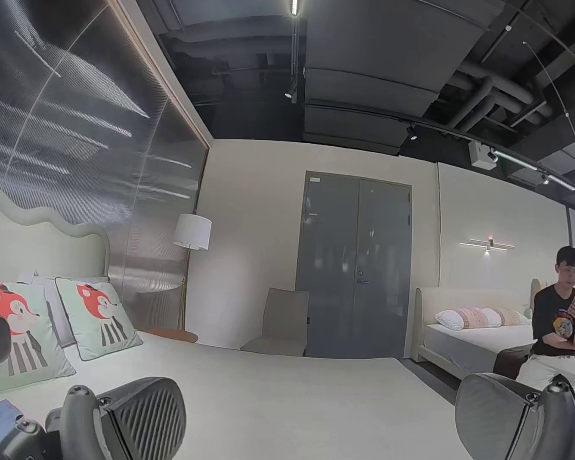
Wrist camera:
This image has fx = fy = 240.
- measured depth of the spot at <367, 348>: 2.65 m.
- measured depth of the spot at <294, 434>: 0.50 m.
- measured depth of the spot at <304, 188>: 3.10 m.
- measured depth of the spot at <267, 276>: 2.89 m.
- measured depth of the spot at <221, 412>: 0.60 m.
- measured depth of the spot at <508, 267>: 2.65 m.
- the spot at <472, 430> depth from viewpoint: 0.05 m.
